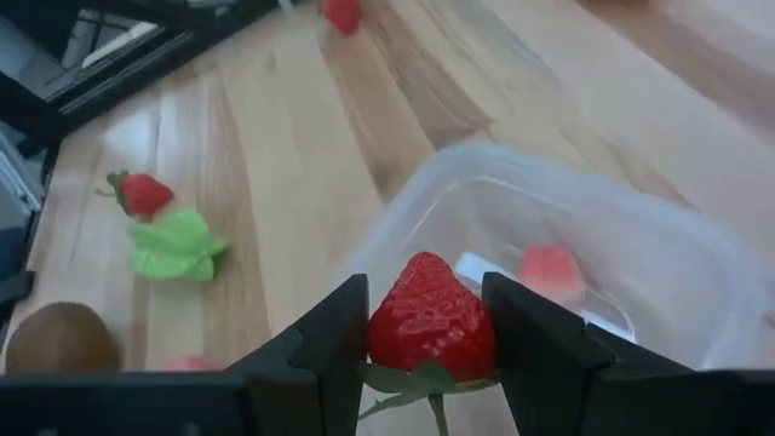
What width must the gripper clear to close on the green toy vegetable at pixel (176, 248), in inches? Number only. 2.2
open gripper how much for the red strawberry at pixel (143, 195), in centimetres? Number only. 3.2
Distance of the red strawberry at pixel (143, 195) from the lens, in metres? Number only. 0.299
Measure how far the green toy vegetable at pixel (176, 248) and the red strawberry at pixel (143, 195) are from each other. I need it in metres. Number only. 0.094
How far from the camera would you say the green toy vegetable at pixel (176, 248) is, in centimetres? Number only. 23.6
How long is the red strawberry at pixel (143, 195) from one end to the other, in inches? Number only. 1.8
